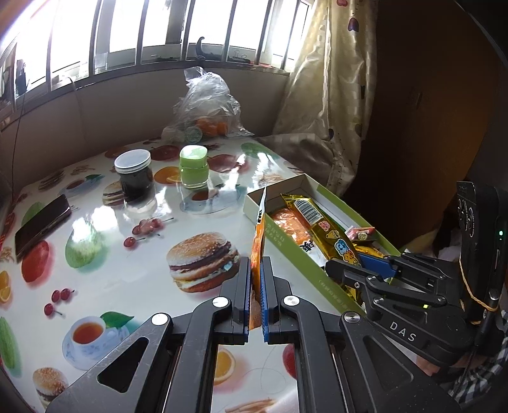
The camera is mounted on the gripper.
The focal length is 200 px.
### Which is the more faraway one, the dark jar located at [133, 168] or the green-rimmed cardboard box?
green-rimmed cardboard box

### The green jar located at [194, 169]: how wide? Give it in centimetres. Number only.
5.0

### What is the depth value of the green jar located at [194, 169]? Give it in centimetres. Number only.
31.8

